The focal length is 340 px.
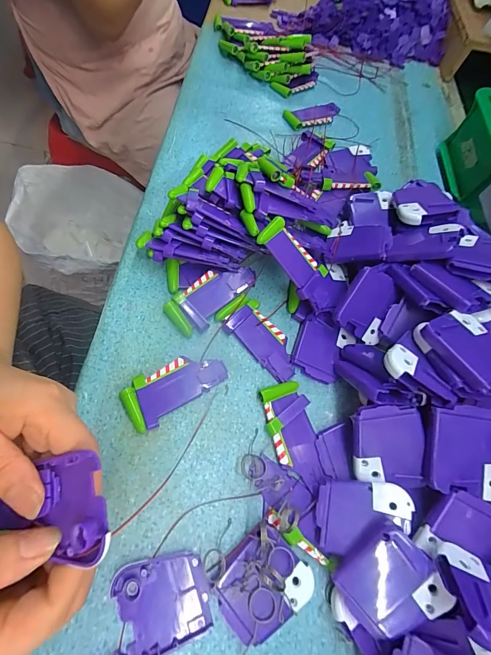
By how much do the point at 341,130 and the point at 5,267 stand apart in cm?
45.5

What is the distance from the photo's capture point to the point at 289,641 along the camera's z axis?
254 mm

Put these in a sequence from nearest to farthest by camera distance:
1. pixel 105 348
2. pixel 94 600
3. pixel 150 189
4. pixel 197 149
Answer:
1. pixel 94 600
2. pixel 105 348
3. pixel 150 189
4. pixel 197 149

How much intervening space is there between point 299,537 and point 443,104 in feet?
2.063

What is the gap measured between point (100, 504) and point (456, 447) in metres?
0.239

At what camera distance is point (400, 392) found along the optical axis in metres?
0.284

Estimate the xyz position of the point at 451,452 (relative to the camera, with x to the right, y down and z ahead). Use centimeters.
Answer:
(14.1, 8.5, 26.5)

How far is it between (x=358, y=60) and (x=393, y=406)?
1.901ft

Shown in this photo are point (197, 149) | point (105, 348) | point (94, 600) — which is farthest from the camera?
point (197, 149)

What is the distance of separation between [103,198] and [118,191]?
0.050m

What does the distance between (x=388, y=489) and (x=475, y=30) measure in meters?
0.685

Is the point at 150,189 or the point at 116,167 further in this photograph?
the point at 116,167

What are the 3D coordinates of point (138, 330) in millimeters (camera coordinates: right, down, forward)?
(-104, 2, 315)

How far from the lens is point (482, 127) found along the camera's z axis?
0.420 m

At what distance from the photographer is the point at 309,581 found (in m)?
0.260

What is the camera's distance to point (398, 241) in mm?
366

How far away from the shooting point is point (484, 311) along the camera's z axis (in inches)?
12.08

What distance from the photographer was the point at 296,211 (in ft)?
1.134

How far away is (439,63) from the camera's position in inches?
22.85

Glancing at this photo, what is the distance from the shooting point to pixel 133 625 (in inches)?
9.31

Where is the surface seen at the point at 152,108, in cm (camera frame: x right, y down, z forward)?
(-19.2, -45.1, 64.4)

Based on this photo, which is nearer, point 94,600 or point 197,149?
point 94,600

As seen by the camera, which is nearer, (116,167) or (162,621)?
(162,621)
